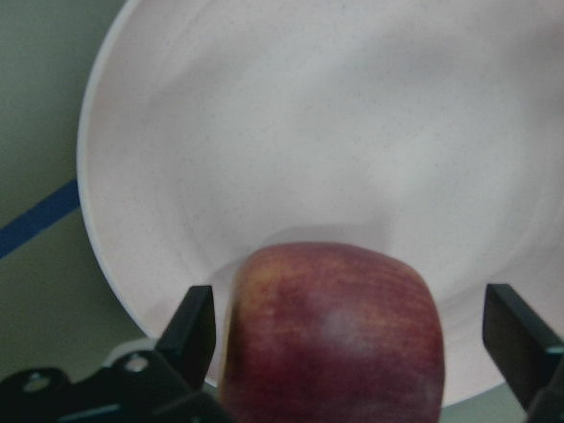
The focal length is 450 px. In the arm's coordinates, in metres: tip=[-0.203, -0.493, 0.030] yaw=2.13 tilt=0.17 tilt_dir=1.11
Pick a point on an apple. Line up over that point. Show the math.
Apple: at (336, 339)
Going straight down, the gripper lands at: (346, 299)
Gap right in the image ≈ -0.009 m
Gap up in the image ≈ 0.016 m, after correcting for the viewing angle (in raw pixels, the point is below the landing spot)
Image right, in the arm's axes = (cos(yaw), sin(yaw)) = (cos(2.13), sin(2.13)) = (-0.531, 0.848)
Image up, in the arm's axes = (-sin(yaw), cos(yaw)) = (-0.848, -0.531)
Move = gap right × image right + gap up × image up = -0.009 × (-0.531, 0.848) + 0.016 × (-0.848, -0.531) = (-0.009, -0.016) m
Goal = tip + move = (-0.203, -0.493) + (-0.009, -0.016) = (-0.212, -0.509) m
Distance to move = √((-0.009)² + (-0.016)²) = 0.018 m
Lined up already (within 0.02 m)? 0.018 < 0.02, so yes
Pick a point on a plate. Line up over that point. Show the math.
Plate: at (414, 111)
Going straight down, the gripper lands at: (346, 299)
Gap right in the image ≈ 0.027 m
Gap up in the image ≈ 0.062 m
Image right, in the arm's axes = (cos(yaw), sin(yaw)) = (cos(2.13), sin(2.13)) = (-0.531, 0.848)
Image up, in the arm's axes = (-sin(yaw), cos(yaw)) = (-0.848, -0.531)
Move = gap right × image right + gap up × image up = 0.027 × (-0.531, 0.848) + 0.062 × (-0.848, -0.531) = (-0.067, -0.010) m
Goal = tip + move = (-0.203, -0.493) + (-0.067, -0.010) = (-0.270, -0.503) m
Distance to move = √((-0.067)² + (-0.010)²) = 0.068 m
Lined up already (within 0.02 m)? 0.068 ≥ 0.02, so no
